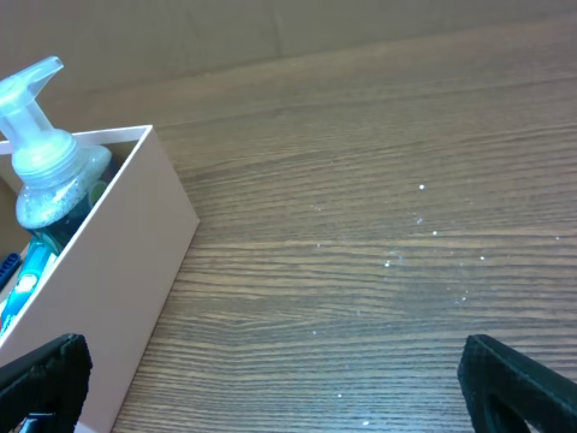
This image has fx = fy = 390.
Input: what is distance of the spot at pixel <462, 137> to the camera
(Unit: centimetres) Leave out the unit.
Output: 37.3
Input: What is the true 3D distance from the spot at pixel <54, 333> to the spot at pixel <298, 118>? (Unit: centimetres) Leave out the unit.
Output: 34.0
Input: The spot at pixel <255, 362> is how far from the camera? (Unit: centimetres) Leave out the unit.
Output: 24.9
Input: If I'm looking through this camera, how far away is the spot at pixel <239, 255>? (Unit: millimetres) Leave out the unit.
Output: 318
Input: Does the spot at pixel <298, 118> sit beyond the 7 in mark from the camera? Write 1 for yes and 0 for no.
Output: 1
